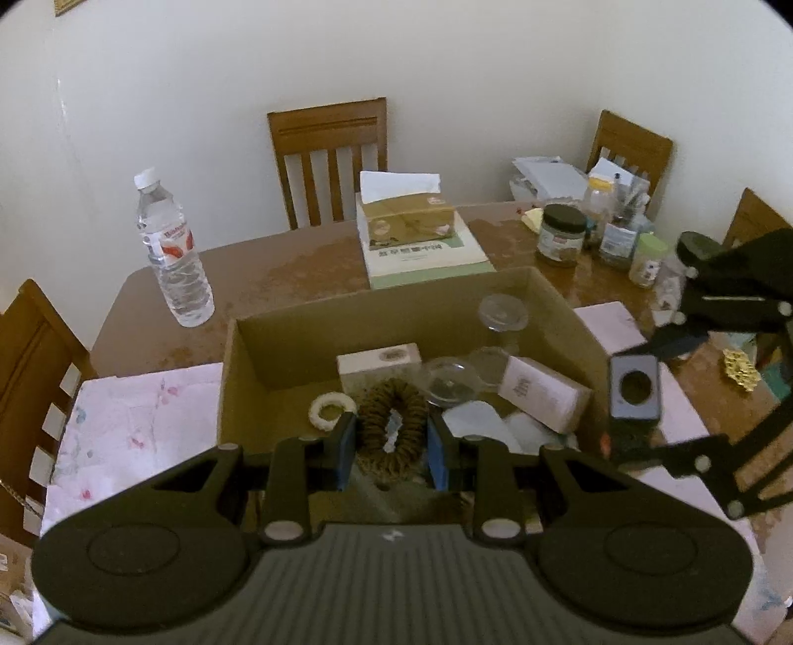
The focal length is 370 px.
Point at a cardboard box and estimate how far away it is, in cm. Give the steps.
Position in the image: (409, 218)
Edge pixels: (406, 195), (414, 242)
Size in the image = √((414 - 406)² + (242 - 195)²) = 48 px
Real size ≈ 7.1 cm
Distance from the camera = focal length × real size / size in the image = 370 × 7.1 / 48 = 54.7 cm
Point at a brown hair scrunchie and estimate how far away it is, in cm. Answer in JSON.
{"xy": [397, 395], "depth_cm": 16.4}
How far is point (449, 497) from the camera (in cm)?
24.4
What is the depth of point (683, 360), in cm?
36.1
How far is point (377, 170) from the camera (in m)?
1.148
